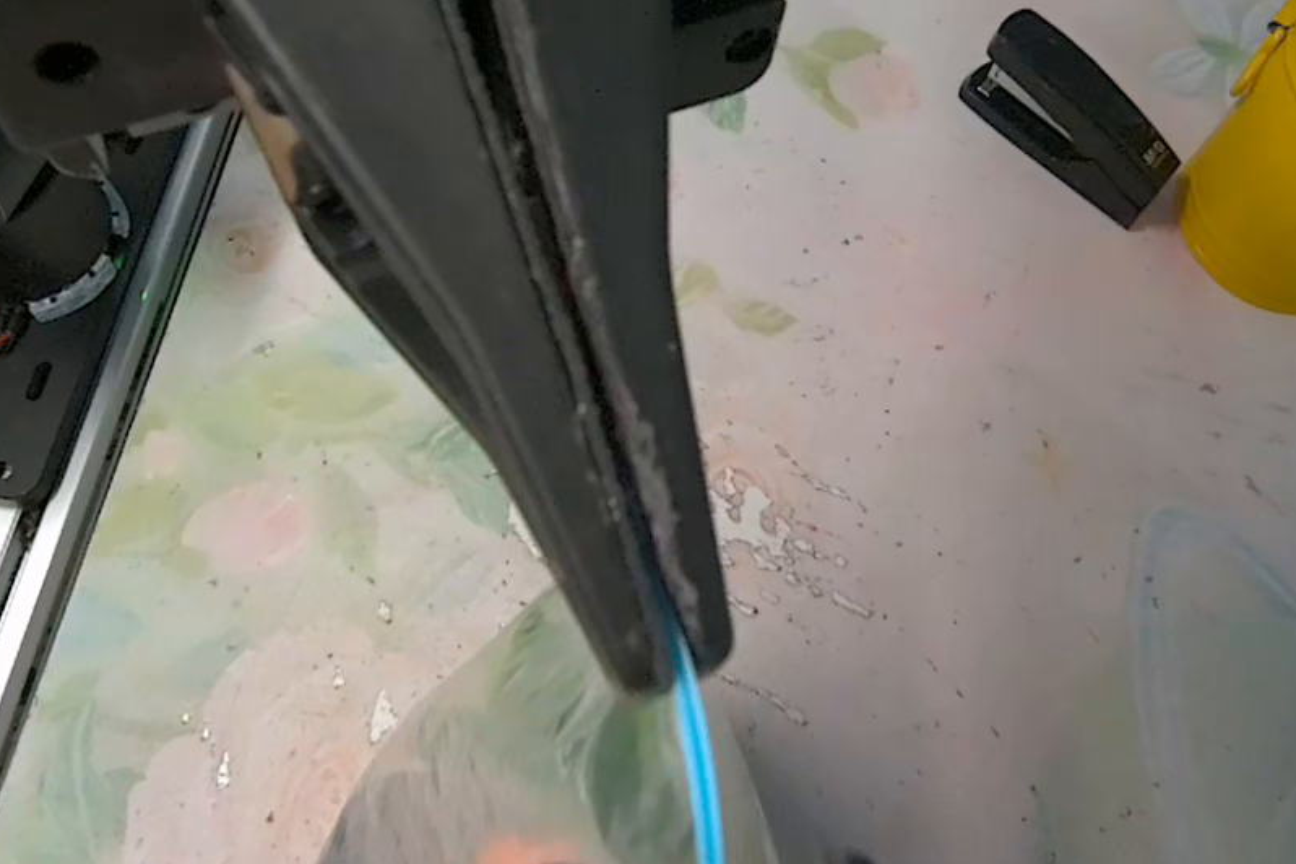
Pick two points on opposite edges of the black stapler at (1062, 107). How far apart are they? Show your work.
Real span ≈ 10.0 cm
Edges: (987, 48), (1164, 188)
Span in the image = √((1164 − 987)² + (188 − 48)²) = 226 px
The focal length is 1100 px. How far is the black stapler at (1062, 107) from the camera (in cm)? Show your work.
Depth = focal length × real span / span in the image = 1100 × 10.0 / 226 = 48.7 cm
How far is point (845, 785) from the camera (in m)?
0.40
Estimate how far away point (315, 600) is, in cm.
41.5
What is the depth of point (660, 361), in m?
0.09
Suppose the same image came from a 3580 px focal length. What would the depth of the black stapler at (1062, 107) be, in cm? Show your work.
Depth = focal length × real span / span in the image = 3580 × 10.0 / 226 = 158.4 cm
